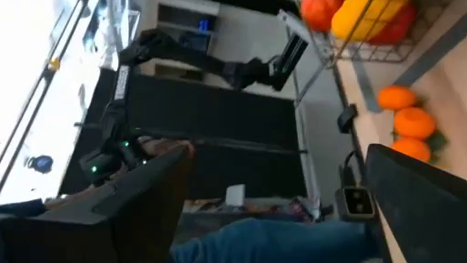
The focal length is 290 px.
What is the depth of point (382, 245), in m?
0.41
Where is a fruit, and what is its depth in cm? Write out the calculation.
Location: (414, 125)
Opposite edges: (412, 137), (417, 107)
Size in pixels = sqrt((417 - 412)**2 + (137 - 107)**2) = 30 px
Physical size ~ 3.8 cm
Depth = focal length * physical size / size in pixels = 290 * 3.8 / 30 = 36.7 cm
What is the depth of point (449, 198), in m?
0.07
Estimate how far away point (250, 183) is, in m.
2.21
